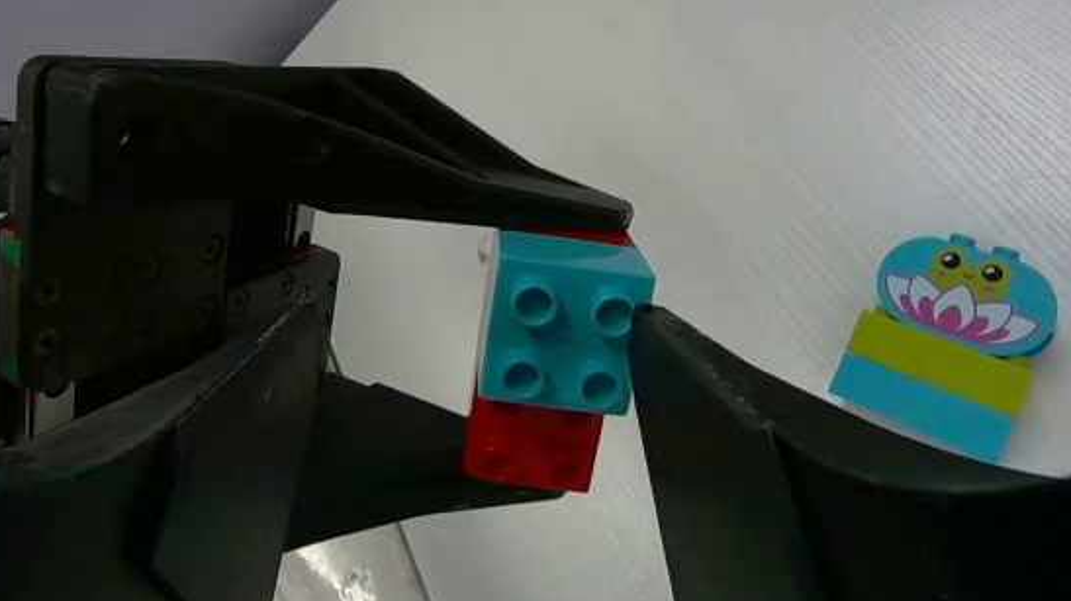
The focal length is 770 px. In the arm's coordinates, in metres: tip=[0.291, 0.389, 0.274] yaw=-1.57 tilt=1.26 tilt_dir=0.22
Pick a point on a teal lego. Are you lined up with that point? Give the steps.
Teal lego: pixel (562, 294)
Going straight down, the gripper lands at: (493, 326)
Gap right in the image ≈ 0.014 m
Gap up in the image ≈ 0.005 m
Image right, in the arm's axes = (cos(yaw), sin(yaw)) = (cos(-1.57), sin(-1.57)) = (0.001, -1.000)
Image up, in the arm's axes = (-sin(yaw), cos(yaw)) = (1.000, 0.001)
Move = gap right × image right + gap up × image up = 0.014 × (0.001, -1.000) + 0.005 × (1.000, 0.001) = (0.005, -0.014) m
Goal = tip + move = (0.291, 0.389) + (0.005, -0.014) = (0.296, 0.375) m
Length of the move = √(0.005² + (-0.014)²) = 0.015 m
Lined up (within 0.02 m)? 0.015 < 0.02, so yes
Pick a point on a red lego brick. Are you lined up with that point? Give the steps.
Red lego brick: pixel (519, 445)
Going straight down, the gripper lands at: (493, 326)
Gap right in the image ≈ -0.016 m, ignoring height (the point only appears right of the landing spot because of the viewpoint)
Gap up in the image ≈ -0.021 m
Image right, in the arm's axes = (cos(yaw), sin(yaw)) = (cos(-1.57), sin(-1.57)) = (0.001, -1.000)
Image up, in the arm's axes = (-sin(yaw), cos(yaw)) = (1.000, 0.001)
Move = gap right × image right + gap up × image up = -0.016 × (0.001, -1.000) + (-0.021) × (1.000, 0.001) = (-0.021, 0.016) m
Goal = tip + move = (0.291, 0.389) + (-0.021, 0.016) = (0.270, 0.405) m
Length of the move = √((-0.021)² + 0.016²) = 0.026 m
Lined up (within 0.02 m)? 0.026 ≥ 0.02, so no
